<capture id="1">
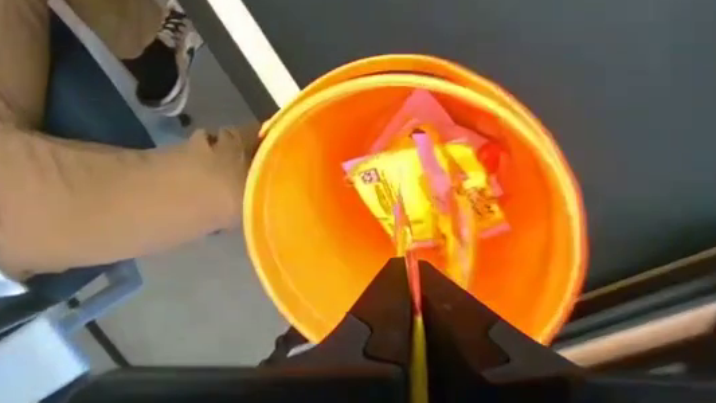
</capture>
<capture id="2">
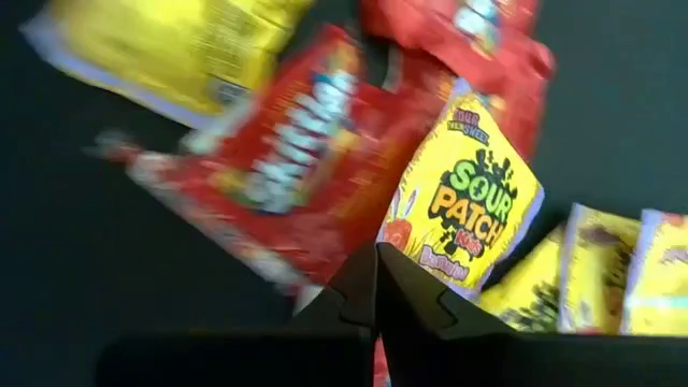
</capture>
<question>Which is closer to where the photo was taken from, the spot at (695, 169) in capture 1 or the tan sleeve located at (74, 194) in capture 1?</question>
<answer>The spot at (695, 169) in capture 1.</answer>
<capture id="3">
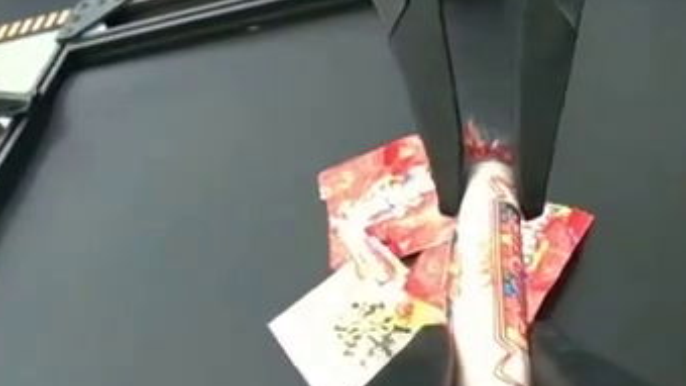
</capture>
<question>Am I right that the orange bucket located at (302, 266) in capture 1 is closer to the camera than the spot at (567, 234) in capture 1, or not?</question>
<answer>No.</answer>
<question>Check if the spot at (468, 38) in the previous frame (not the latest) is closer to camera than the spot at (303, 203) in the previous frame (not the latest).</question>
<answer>No.</answer>
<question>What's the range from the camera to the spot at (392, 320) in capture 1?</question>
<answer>3 inches.</answer>
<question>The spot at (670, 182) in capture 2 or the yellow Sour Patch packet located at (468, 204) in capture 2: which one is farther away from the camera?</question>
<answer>The spot at (670, 182) in capture 2.</answer>
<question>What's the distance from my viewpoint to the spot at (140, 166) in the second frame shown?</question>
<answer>5 inches.</answer>
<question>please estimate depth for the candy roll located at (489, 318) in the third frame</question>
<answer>4 inches.</answer>
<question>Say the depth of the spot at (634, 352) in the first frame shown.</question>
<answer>11 inches.</answer>
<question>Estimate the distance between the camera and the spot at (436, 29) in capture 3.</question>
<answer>5 inches.</answer>
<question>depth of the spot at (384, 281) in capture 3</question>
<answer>13 inches.</answer>
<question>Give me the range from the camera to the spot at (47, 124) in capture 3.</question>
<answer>23 inches.</answer>
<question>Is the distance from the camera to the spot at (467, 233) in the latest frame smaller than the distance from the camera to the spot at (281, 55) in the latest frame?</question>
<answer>Yes.</answer>
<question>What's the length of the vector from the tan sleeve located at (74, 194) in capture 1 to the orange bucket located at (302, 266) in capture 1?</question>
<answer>12 inches.</answer>
